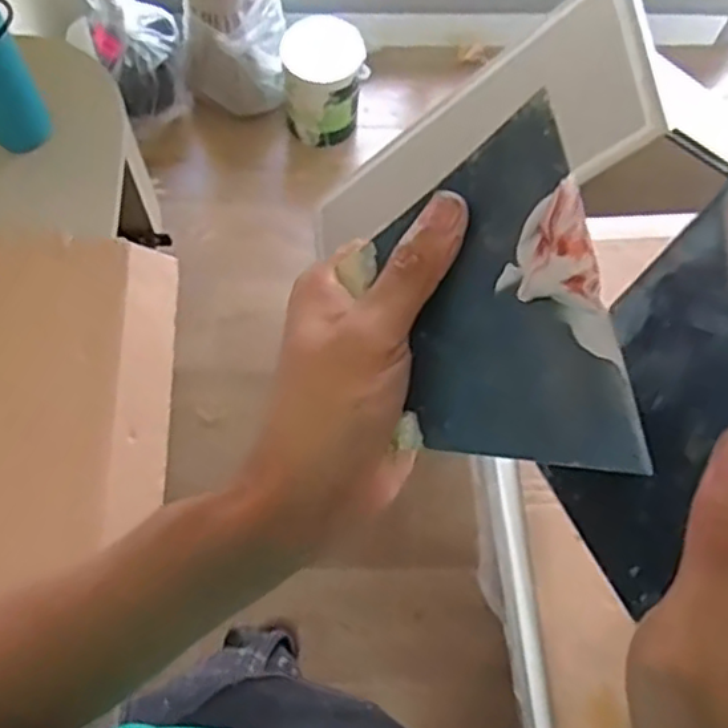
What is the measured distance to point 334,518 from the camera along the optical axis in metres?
0.322

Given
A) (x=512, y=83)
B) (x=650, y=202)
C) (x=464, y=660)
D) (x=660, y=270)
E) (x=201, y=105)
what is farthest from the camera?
(x=201, y=105)

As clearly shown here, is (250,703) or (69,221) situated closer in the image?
(250,703)

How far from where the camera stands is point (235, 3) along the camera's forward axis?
159.8cm

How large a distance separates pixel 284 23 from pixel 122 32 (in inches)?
13.84

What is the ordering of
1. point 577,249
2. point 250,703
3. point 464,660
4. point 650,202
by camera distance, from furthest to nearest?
1. point 464,660
2. point 650,202
3. point 250,703
4. point 577,249

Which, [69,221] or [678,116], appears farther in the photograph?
[678,116]

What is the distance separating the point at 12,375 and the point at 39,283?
0.461ft

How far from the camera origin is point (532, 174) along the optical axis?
1.005ft

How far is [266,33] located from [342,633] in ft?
4.082

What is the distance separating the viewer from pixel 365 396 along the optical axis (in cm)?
30.5

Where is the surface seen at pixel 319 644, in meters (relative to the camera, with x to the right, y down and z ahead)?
(-0.080, 0.501, 1.436)

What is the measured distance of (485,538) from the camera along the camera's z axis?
0.828 metres

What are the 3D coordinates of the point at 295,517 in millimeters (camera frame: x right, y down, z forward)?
(-27, 60, 313)

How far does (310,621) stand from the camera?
4.737 ft

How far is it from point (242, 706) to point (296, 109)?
1418 millimetres

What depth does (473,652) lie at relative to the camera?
1394mm

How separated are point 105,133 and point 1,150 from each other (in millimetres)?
156

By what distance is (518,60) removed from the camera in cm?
126.3

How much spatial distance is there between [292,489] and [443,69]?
1.818 m

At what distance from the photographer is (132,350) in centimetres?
112.2

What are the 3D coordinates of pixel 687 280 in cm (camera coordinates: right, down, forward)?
(9.8, -2.5, 25.1)

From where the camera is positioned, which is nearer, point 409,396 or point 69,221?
point 409,396
